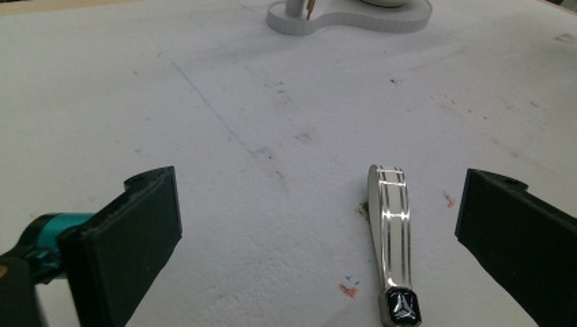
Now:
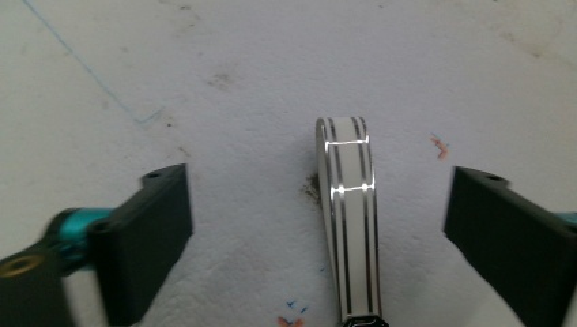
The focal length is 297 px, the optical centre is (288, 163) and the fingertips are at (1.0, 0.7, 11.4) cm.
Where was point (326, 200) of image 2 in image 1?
[376, 217]
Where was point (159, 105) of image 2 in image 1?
[264, 145]
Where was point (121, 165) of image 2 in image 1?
[238, 175]
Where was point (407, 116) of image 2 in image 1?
[427, 178]
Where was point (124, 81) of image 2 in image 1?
[242, 127]
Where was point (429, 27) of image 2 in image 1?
[440, 127]
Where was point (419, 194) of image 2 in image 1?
[435, 226]
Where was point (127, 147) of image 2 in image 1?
[242, 165]
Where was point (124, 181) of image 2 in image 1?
[240, 185]
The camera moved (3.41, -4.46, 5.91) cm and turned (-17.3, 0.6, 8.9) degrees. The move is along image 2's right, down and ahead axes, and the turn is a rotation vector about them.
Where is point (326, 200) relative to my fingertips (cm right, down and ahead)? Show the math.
In image 1: (376, 217)
Lens distortion: small
With the camera's turn undone = (376, 217) rotated by (17.3, -0.6, -8.9) degrees = (373, 113)
Shift in y = 113 - 200 = -87 px
Pixels from centre = 113 - 163 = -50 px
Depth = (focal length × move down - pixels from centre × move ahead) / shift = (297 × (-4.46) - (-50) × 5.91) / (-87) = (-1324.62 - (-295.5)) / (-87) = -1029.12 / (-87) = 11.8 cm
Right of the camera = (x - centre x) × depth / focal length = (326 - 288) × 11.8 / 297 = 1.5 cm
Down from the camera = (y - centre y) × depth / focal length = (200 - 163) × 11.8 / 297 = 1.5 cm
From the fingertips = (right, down, depth) - fingertips = (1.5, 1.5, 11.8) - (1.0, 0.7, 11.4) = (0.5, 0.8, 0.4) cm
If I closed now, would that point be between the fingertips? yes
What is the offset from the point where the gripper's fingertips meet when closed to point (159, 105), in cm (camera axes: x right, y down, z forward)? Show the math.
In image 1: (264, 145)
Lens distortion: small
With the camera's turn undone = (264, 145) rotated by (17.3, -0.6, -8.9) degrees = (249, 55)
Shift in x = 249 - 159 = 90 px
Pixels from centre = 249 - 288 = -39 px
Depth = (focal length × move right - pixels from centre × move ahead) / shift = (297 × 3.41 - (-39) × 5.91) / 90 = (1012.77 - (-230.49)) / 90 = 1243.26 / 90 = 13.8 cm
Right of the camera = (x - centre x) × depth / focal length = (159 - 288) × 13.8 / 297 = -6.0 cm
Down from the camera = (y - centre y) × depth / focal length = (105 - 163) × 13.8 / 297 = -2.7 cm
From the fingertips = (right, down, depth) - fingertips = (-6.0, -2.7, 13.8) - (1.0, 0.7, 11.4) = (-7.0, -3.4, 2.4) cm
If I closed now, would that point be between the fingertips? no
